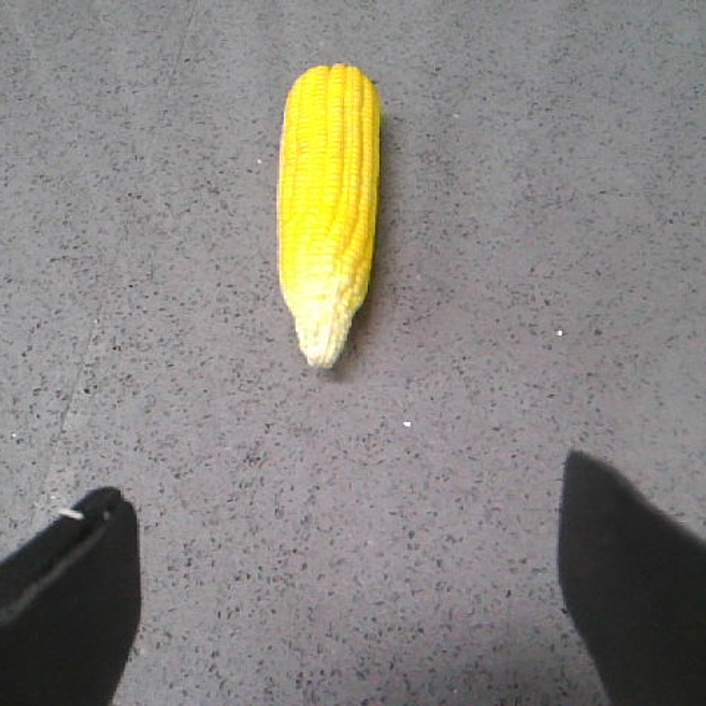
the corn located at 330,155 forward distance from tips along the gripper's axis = 25.6 cm
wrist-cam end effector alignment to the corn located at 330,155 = left 0.9 cm, up 3.0 cm
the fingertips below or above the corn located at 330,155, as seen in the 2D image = below
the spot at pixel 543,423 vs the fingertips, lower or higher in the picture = higher
